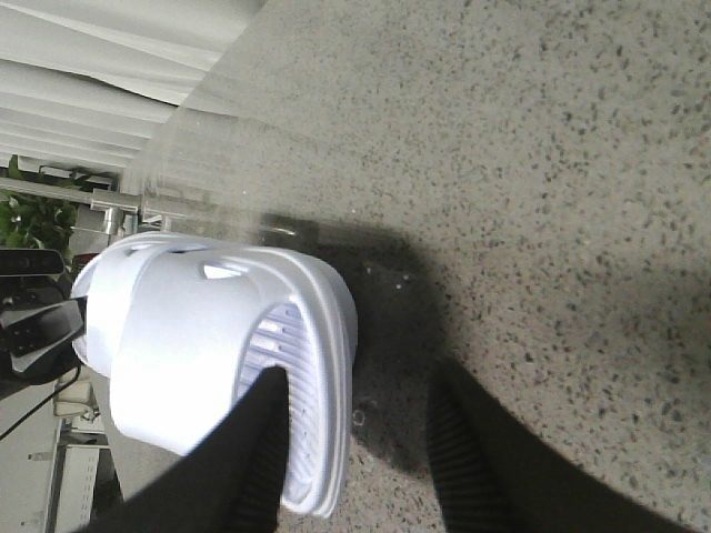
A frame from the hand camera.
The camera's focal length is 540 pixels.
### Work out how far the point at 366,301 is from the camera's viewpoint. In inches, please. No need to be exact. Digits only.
11

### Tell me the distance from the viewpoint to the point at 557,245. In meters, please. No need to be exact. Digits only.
0.18

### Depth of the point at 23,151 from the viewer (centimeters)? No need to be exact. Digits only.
146

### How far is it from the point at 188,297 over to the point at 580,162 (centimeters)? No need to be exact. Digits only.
18

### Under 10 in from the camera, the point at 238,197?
No.

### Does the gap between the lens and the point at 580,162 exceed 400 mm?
No.

